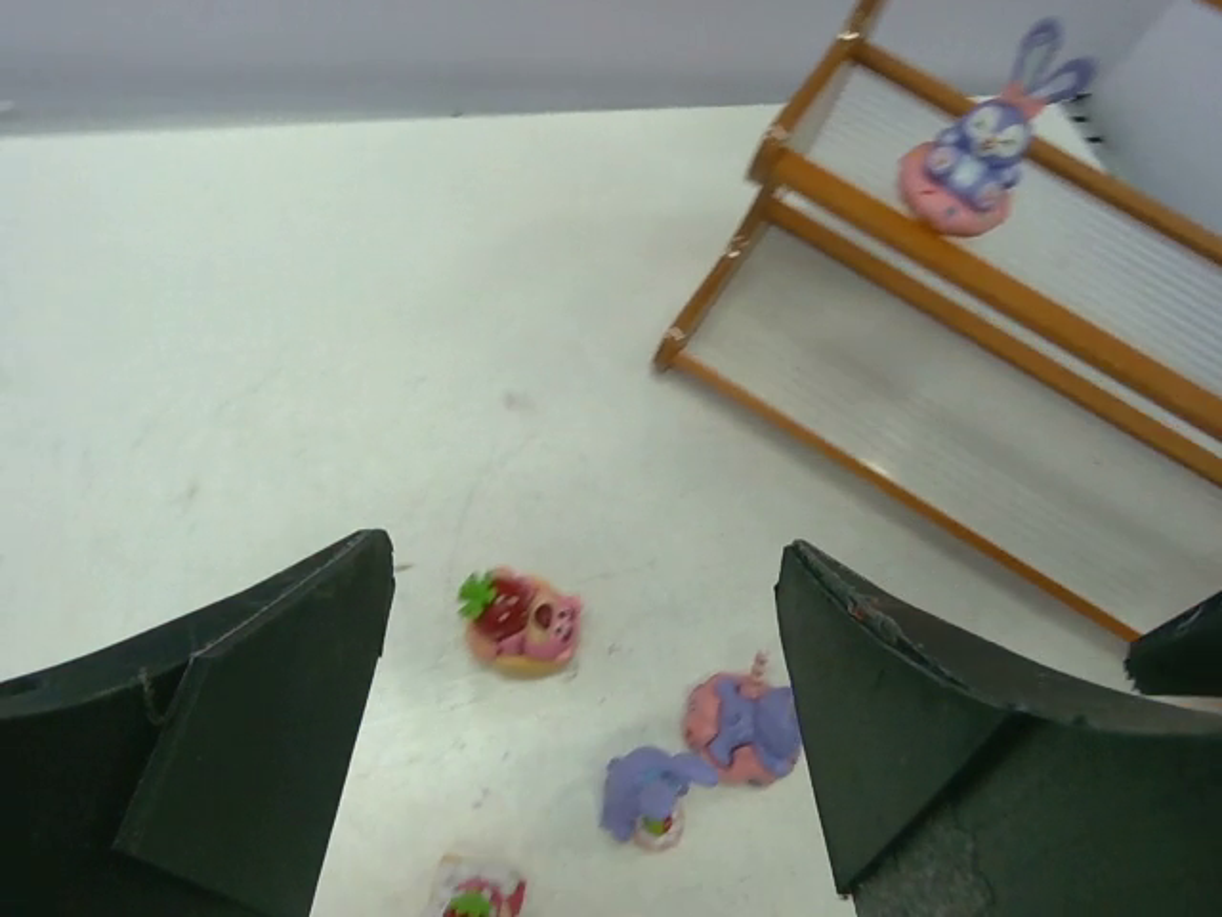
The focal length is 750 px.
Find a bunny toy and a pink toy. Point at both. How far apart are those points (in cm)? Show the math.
Bunny toy: pixel (957, 180), depth: about 38.1 cm
Pink toy: pixel (739, 721), depth: about 38.8 cm
Offset across the image: about 29.9 cm
Depth offset = 38.8 - 38.1 = 0.7 cm
Distance = sqrt(offset across the image^2 + depth offset^2) = sqrt(29.9^2 + 0.7^2) = 29.9 cm
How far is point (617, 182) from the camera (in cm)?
58.3
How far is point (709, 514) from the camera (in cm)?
47.2
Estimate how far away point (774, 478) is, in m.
0.492
